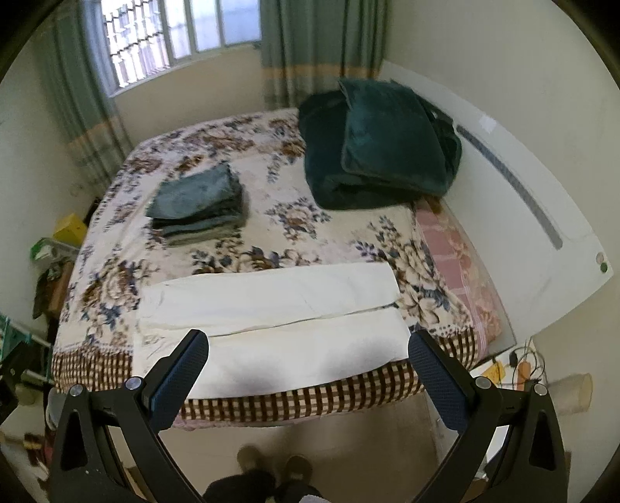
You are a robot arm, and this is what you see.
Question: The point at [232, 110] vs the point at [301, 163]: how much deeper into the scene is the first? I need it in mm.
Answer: 512 millimeters

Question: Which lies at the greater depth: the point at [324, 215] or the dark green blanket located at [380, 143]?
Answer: the point at [324, 215]

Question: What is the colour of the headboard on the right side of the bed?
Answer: White

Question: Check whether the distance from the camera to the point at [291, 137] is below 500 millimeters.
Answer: no

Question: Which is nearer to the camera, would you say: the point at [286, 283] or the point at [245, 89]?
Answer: the point at [286, 283]

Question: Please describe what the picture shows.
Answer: The picture shows a bedroom seen from above, with two dark gripper fingers in front of a bed that has a floral cover with a checked border, a white cloth laid across it, and folded dark green and grey-green fabrics near a curtained window.

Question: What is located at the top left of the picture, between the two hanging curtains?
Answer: A window with bars

